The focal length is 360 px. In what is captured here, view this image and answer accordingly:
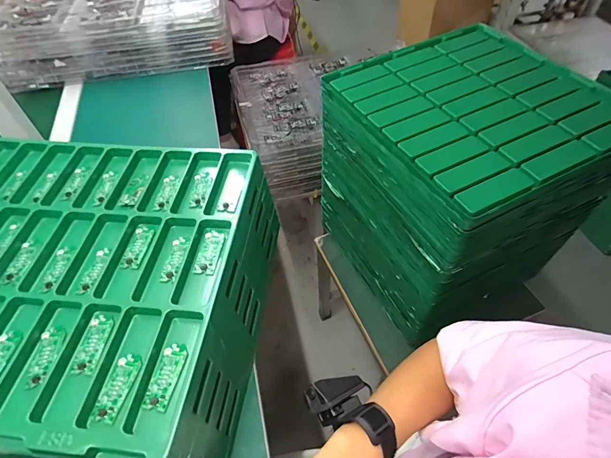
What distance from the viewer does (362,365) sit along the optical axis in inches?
44.88

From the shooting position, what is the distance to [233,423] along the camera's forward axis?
0.39 meters

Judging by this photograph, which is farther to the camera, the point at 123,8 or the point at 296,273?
the point at 296,273

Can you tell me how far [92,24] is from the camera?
86.9 cm

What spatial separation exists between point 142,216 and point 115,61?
660 millimetres

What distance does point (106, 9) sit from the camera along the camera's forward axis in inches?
35.74

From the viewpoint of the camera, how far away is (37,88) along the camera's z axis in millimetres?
939

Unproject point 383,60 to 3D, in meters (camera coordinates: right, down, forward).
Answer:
(0.150, -0.320, 0.715)

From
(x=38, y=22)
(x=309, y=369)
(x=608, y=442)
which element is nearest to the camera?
(x=608, y=442)

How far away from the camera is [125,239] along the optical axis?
42.4 centimetres

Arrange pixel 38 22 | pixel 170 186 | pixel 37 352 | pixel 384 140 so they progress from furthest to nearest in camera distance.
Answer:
pixel 38 22 → pixel 384 140 → pixel 170 186 → pixel 37 352

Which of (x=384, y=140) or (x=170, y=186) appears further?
(x=384, y=140)

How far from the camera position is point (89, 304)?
360 mm

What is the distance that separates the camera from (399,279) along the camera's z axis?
0.68m

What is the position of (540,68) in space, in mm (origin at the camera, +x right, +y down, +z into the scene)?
(443, -301, 701)

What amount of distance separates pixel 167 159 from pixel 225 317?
0.822 ft

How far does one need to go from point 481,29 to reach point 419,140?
31.2cm

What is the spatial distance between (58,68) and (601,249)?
179.6 centimetres

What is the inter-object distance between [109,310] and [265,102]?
0.80m

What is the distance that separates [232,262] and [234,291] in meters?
0.03

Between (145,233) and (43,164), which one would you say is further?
(43,164)

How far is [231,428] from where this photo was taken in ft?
1.27

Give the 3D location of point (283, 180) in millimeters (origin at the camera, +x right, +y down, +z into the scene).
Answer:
(-58, -123, 957)
